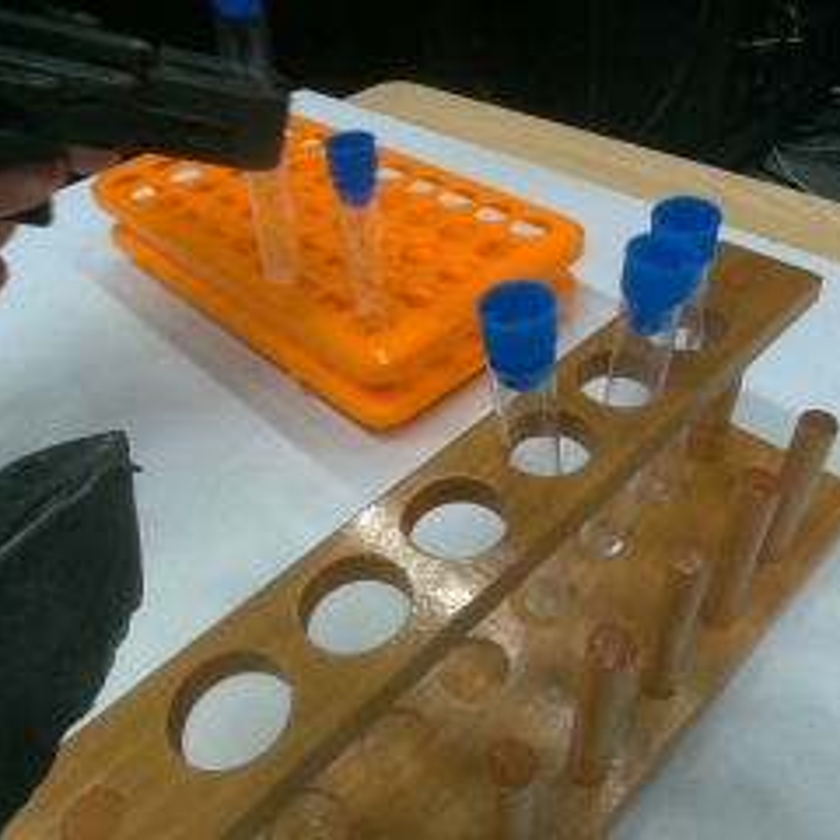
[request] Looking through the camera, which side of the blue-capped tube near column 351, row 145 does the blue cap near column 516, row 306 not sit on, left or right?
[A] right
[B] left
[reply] [B]
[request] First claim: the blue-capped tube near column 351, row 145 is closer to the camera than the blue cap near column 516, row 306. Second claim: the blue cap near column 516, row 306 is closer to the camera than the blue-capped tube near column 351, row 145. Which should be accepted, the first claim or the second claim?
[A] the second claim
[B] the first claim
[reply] [A]
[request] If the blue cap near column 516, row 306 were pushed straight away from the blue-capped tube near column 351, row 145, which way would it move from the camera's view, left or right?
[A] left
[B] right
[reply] [B]
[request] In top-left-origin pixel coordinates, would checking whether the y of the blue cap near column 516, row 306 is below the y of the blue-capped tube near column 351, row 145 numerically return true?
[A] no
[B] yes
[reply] [A]
